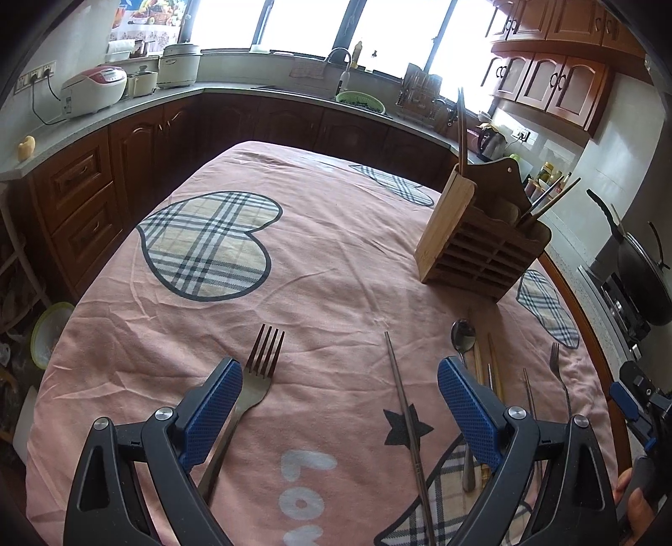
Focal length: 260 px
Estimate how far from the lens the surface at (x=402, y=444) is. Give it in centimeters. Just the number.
18.4
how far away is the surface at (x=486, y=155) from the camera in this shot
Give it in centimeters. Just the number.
135.0
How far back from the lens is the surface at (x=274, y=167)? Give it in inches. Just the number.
18.3
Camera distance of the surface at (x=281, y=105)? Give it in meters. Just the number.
1.129
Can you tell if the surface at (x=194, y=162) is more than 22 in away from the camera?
yep
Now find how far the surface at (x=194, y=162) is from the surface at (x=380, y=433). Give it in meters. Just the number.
1.732
